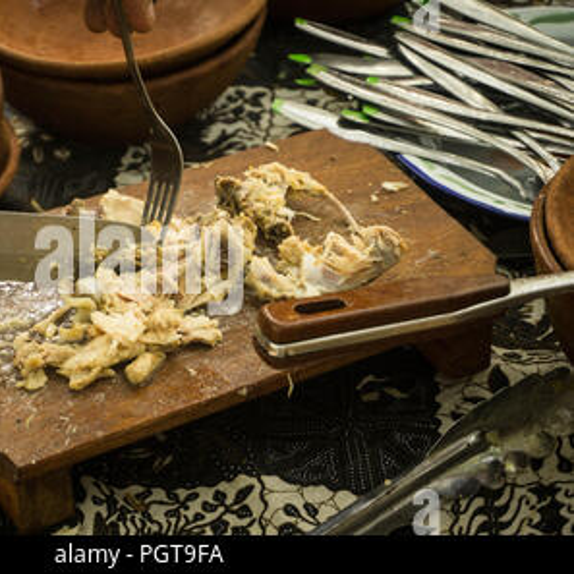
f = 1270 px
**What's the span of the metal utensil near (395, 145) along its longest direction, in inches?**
approximately 7.0 in

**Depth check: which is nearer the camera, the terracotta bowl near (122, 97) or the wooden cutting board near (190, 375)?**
the wooden cutting board

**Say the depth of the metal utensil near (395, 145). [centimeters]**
approximately 76.7 cm

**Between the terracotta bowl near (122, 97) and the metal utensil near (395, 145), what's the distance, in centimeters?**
approximately 17.0 cm

